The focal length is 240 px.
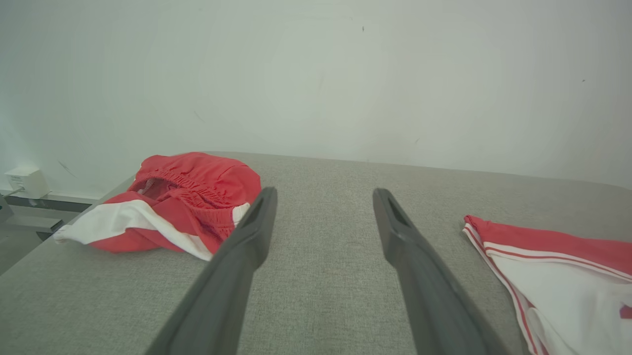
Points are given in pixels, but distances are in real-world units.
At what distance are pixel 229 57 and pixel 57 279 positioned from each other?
0.528m

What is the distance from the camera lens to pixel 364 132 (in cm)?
63.5

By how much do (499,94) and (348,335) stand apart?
0.681 metres

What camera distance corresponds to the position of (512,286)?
0.745ft

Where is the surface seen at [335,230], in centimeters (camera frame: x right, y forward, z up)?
(2.2, 28.1, -5.1)

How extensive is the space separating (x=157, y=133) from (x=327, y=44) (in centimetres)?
50.8

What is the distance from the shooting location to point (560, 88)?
57.0 centimetres

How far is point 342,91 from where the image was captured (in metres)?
0.589

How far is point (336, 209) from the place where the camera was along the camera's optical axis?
0.313m

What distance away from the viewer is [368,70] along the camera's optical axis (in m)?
0.566

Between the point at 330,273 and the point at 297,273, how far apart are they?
0.032 m

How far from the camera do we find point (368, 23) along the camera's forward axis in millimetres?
522

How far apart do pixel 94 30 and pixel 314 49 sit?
527 mm

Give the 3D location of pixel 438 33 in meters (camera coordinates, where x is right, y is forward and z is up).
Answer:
(0.275, 0.526, 0.347)

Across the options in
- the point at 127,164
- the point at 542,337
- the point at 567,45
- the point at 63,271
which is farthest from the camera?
the point at 127,164

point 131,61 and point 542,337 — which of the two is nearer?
point 542,337

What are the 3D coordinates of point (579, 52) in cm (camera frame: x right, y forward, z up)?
(62.9, 52.9, 32.4)

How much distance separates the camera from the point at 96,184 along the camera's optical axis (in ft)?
2.396

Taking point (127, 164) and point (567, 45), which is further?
point (127, 164)

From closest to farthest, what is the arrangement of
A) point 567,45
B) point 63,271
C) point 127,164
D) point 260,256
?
point 260,256, point 63,271, point 567,45, point 127,164

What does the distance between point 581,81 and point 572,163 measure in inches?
9.21

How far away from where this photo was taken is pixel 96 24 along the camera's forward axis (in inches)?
20.82

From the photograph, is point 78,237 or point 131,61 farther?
point 131,61
